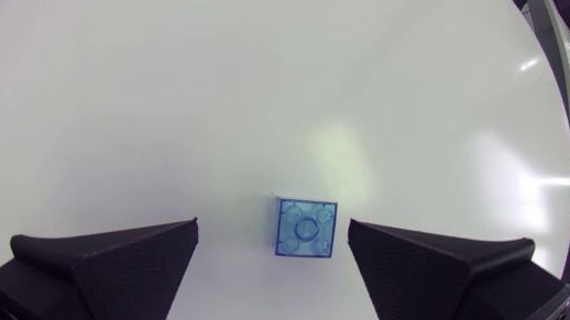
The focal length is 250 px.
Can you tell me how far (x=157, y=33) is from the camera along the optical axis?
0.491 ft

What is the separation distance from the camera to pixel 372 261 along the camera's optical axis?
0.082 metres

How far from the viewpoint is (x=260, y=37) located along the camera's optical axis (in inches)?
6.11

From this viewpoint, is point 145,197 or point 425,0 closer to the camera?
point 145,197

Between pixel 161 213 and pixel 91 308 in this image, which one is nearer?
pixel 91 308

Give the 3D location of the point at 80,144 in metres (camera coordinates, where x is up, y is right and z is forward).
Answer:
(0.012, -0.148, 0.137)

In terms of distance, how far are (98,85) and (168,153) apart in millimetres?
84

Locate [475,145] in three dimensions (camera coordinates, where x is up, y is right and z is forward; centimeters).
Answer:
(1.2, 16.0, 16.5)

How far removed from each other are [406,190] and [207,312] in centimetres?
15.5

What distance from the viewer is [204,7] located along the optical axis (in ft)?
0.506

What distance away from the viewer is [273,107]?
151mm

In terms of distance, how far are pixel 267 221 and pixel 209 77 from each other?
9.8 centimetres

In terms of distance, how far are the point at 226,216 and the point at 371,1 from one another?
19.6 centimetres

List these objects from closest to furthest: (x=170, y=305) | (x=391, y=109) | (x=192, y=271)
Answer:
1. (x=170, y=305)
2. (x=192, y=271)
3. (x=391, y=109)

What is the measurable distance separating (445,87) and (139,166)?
0.232 meters

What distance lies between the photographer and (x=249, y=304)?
13.9cm

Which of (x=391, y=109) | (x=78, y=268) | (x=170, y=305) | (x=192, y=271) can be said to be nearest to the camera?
(x=78, y=268)

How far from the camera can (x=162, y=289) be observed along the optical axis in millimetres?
69

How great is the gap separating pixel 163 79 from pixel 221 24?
0.184 feet

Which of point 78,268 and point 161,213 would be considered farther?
point 161,213

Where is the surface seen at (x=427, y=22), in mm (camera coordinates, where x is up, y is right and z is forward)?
(122, 127, 171)

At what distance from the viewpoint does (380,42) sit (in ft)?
0.535

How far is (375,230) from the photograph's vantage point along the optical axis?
0.269 feet
